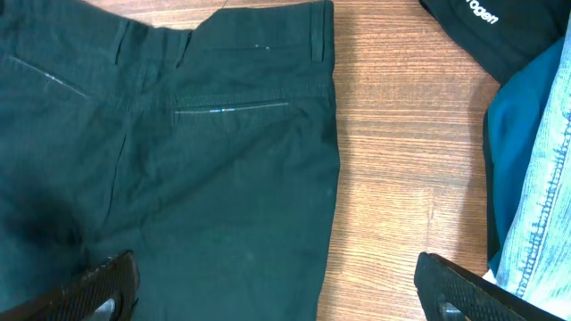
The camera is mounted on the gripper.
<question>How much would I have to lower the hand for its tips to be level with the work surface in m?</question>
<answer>The drop is 0.197 metres.</answer>
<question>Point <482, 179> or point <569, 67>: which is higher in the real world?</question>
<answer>Point <569, 67> is higher.</answer>
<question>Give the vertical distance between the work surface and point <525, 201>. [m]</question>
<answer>It's 0.039 metres up.</answer>
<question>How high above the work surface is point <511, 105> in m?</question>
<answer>It's 0.024 metres up.</answer>
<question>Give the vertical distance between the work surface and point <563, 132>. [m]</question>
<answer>It's 0.038 metres up.</answer>
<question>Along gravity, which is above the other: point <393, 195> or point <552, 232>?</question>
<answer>It's point <552, 232>.</answer>
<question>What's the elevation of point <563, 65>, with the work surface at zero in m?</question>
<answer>It's 0.032 metres up.</answer>
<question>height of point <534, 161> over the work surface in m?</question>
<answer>Its height is 0.037 metres.</answer>
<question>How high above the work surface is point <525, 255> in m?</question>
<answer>It's 0.040 metres up.</answer>
